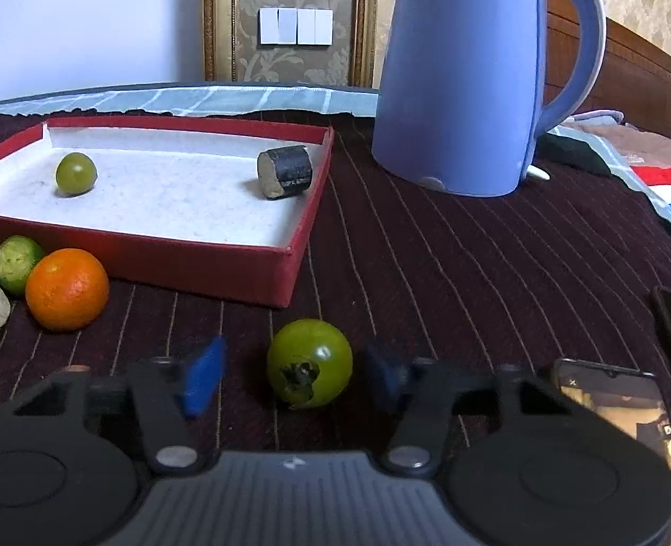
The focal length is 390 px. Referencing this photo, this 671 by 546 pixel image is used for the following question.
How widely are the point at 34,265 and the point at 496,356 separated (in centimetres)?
23.5

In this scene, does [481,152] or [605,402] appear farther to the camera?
[481,152]

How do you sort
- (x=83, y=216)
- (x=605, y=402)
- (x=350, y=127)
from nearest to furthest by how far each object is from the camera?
(x=605, y=402)
(x=83, y=216)
(x=350, y=127)

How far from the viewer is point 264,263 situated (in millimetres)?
169

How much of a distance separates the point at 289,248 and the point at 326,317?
39 millimetres

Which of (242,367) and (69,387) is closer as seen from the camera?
(69,387)

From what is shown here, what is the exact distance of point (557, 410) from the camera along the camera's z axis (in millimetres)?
70

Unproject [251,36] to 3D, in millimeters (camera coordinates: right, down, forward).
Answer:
(-184, -543, 779)

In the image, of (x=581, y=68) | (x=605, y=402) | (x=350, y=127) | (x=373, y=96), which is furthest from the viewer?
(x=373, y=96)

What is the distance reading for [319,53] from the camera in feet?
2.77

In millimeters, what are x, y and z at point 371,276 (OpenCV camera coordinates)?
(19, 2, 214)

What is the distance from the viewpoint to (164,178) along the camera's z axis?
0.29m

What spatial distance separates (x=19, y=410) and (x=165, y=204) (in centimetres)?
21.8

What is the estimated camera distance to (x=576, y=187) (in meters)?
0.35

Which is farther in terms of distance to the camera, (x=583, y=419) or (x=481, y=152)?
(x=481, y=152)

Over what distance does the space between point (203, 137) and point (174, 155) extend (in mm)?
32

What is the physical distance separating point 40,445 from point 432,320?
6.71 inches

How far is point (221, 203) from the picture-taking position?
26.3 centimetres

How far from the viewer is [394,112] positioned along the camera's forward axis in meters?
0.32

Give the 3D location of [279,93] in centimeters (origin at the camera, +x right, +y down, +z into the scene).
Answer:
(-7.8, -26.2, 53.3)

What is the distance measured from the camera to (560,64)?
946 millimetres

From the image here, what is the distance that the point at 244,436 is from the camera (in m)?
0.13

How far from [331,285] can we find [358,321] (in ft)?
0.10
